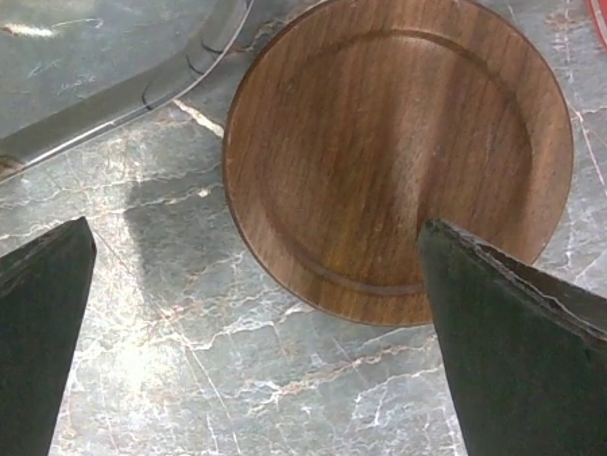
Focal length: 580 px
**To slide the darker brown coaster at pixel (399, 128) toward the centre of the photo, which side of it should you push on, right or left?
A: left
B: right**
B: right

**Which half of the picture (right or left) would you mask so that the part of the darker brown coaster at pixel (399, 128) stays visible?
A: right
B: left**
B: left

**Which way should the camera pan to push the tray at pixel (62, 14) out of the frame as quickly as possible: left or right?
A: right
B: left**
A: right

